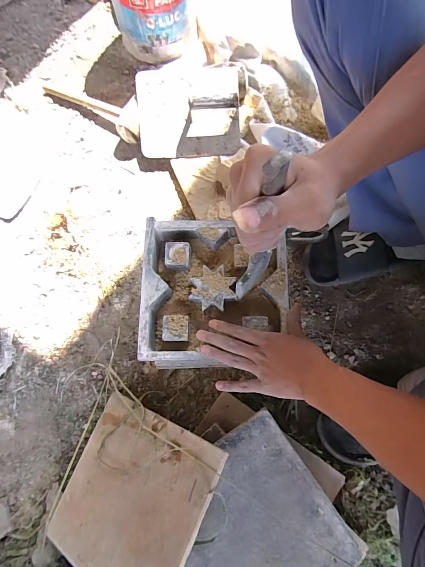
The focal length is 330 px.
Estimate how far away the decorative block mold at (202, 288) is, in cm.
52.5
